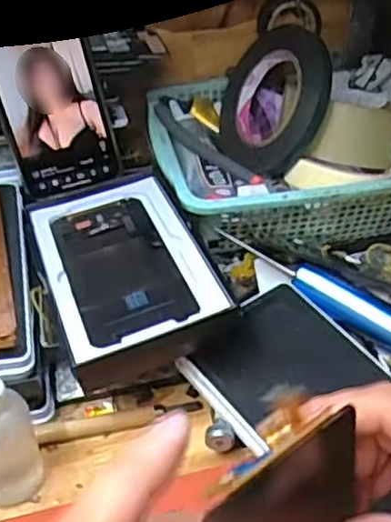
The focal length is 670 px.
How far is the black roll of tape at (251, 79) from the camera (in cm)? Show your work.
Endpoints: (309, 31), (242, 166)
Physical size ~ 12.9 cm
Size in pixels = sqrt((309 - 242)**2 + (166 - 31)**2) = 151 px
Depth = focal length * physical size / size in pixels = 670 * 12.9 / 151 = 57.2 cm
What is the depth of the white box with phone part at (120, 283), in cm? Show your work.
Endpoints: (107, 186), (161, 366)
Physical size ~ 12.6 cm
Size in pixels = sqrt((161 - 107)**2 + (366 - 186)**2) = 188 px
Depth = focal length * physical size / size in pixels = 670 * 12.6 / 188 = 44.9 cm
